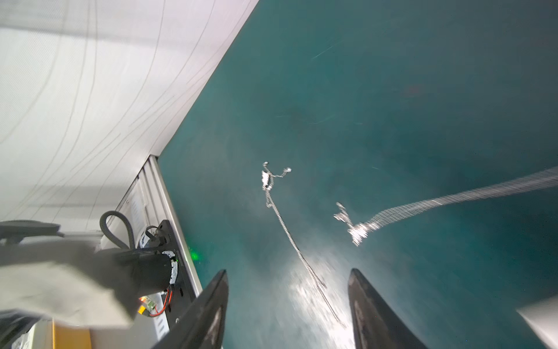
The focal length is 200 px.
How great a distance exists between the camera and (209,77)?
0.490 m

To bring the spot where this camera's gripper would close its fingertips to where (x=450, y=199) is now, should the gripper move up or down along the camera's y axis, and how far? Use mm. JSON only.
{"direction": "up", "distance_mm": 24}

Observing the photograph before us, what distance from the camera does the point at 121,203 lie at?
22.24 inches

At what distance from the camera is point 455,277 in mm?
182

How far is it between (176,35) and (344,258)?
499 millimetres

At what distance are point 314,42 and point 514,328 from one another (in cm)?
39.5

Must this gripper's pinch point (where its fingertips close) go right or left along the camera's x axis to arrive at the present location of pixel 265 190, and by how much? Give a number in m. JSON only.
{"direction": "left", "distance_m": 0.031}

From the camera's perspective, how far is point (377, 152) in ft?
0.797

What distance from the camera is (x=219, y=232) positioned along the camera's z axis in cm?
34.8

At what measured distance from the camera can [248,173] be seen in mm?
346

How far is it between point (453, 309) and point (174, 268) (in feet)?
1.326

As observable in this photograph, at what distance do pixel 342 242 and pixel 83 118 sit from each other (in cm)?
55.2

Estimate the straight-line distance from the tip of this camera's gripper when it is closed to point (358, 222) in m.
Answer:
0.166

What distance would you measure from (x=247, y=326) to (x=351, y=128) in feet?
0.978

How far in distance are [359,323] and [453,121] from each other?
225mm

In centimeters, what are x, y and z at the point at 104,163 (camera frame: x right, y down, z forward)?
(-44.2, -1.7, 48.1)

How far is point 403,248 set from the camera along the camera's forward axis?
0.207 m

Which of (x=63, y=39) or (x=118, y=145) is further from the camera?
(x=118, y=145)

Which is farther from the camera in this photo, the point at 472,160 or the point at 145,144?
the point at 145,144

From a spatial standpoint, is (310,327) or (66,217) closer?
(310,327)

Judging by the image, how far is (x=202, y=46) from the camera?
1.463 ft

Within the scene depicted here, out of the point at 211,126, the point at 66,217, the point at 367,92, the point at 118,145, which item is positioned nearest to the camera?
the point at 367,92

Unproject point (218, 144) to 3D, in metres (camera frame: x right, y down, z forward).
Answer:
(-0.137, -0.052, 0.409)

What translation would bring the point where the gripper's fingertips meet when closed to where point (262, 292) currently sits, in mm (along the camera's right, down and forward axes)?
(-31, 110, 182)

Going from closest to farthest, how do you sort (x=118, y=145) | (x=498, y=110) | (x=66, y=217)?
(x=498, y=110) < (x=118, y=145) < (x=66, y=217)

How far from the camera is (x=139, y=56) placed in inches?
15.57

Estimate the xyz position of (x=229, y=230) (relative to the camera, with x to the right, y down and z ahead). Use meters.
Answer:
(-0.094, 0.096, 0.337)
